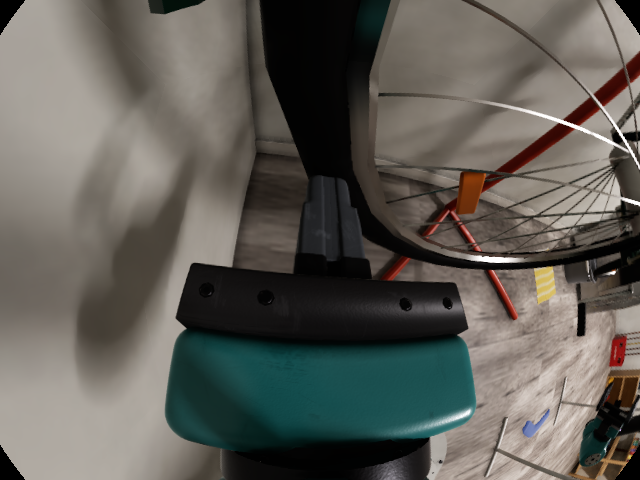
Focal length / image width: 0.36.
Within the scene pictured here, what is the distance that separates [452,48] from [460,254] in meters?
0.444

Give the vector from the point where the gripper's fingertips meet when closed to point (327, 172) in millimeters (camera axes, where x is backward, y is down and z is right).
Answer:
(5, -17, 3)

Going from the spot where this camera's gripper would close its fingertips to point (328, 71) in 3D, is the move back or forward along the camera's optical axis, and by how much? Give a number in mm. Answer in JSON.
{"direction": "back", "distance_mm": 65}

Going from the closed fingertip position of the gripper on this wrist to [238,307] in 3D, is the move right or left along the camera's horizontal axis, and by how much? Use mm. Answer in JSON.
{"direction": "left", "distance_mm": 24}

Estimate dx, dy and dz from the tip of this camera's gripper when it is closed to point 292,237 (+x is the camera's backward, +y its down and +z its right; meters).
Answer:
(-0.573, 0.014, -0.086)

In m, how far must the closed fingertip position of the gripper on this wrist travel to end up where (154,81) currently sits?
0.224

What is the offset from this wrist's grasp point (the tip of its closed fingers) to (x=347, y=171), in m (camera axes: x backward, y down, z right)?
(0.000, -0.019, 0.015)

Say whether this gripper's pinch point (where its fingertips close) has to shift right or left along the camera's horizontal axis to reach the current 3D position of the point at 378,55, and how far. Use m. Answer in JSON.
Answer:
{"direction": "right", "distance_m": 0.020}

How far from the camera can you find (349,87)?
7.7cm

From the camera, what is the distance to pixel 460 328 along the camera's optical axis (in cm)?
6.4

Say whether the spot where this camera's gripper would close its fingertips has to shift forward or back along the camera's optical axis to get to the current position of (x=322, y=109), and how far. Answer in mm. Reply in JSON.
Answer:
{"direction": "back", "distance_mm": 48}

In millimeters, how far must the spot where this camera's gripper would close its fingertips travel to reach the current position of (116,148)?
189

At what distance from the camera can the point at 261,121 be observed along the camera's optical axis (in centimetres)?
62.5

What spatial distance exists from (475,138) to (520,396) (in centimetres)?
126.5

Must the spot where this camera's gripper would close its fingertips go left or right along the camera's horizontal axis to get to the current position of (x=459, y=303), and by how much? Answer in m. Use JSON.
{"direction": "right", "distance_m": 0.049}

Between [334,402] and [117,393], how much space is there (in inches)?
10.00

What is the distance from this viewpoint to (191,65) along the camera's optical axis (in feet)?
0.675

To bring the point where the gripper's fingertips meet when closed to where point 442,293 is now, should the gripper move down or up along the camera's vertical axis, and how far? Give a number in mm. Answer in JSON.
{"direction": "down", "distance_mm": 40}

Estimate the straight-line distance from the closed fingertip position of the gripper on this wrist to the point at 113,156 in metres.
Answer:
0.187

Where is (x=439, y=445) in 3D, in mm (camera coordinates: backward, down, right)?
(-524, 768, 446)
